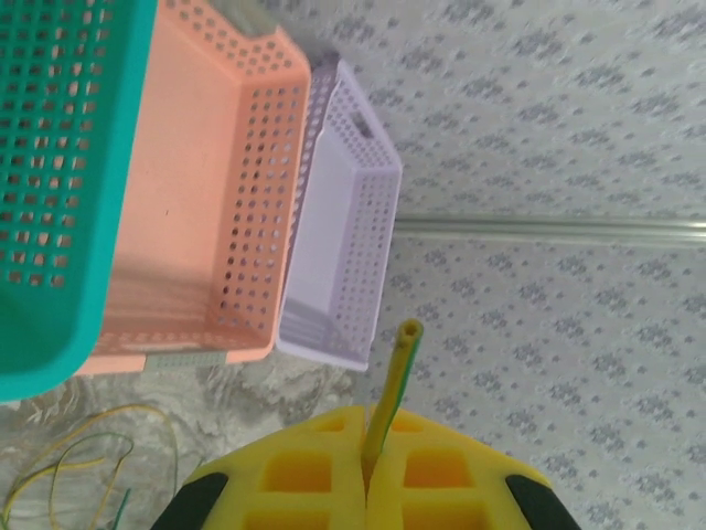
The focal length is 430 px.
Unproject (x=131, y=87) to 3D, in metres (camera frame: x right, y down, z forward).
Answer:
(-0.123, -0.097, 0.233)

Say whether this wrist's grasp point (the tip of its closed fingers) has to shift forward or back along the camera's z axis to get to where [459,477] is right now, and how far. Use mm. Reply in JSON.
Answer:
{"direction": "back", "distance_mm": 25}

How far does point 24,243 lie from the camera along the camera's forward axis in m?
0.229

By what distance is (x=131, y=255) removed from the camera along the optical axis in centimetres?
35.5

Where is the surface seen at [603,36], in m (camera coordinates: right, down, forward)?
(0.251, -0.233, 0.437)

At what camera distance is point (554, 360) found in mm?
758

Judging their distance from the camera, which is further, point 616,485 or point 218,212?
point 616,485

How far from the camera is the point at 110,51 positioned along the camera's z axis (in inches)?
9.12

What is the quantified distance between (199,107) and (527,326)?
0.656m

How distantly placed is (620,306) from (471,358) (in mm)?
273

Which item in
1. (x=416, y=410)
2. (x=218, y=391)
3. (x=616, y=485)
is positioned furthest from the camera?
(x=416, y=410)

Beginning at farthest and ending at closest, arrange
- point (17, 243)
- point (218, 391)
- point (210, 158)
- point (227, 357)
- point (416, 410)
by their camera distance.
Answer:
point (416, 410) > point (218, 391) > point (210, 158) > point (227, 357) > point (17, 243)

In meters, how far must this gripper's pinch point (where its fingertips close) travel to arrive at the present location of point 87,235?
0.196

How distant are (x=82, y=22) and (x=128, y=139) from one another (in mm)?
73

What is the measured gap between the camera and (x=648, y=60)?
0.453m

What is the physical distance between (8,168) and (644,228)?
2.858 ft

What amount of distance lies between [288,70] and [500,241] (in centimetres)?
58.1

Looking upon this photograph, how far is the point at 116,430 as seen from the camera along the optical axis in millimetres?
355

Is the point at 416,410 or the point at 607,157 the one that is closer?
the point at 607,157

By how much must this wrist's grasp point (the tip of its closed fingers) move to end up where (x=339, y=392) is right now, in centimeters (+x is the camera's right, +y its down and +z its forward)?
(-3.4, 18.2, 64.8)

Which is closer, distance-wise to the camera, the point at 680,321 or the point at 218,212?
the point at 218,212

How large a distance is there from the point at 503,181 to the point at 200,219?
51.7 centimetres

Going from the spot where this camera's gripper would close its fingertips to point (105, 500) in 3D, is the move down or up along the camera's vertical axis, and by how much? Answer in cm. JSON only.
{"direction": "down", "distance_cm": 15.7}

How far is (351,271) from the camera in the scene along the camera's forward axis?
26.87 inches

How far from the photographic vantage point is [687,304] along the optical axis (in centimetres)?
71.2

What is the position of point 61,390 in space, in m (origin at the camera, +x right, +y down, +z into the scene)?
(-0.217, 0.091, 0.312)

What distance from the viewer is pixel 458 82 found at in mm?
536
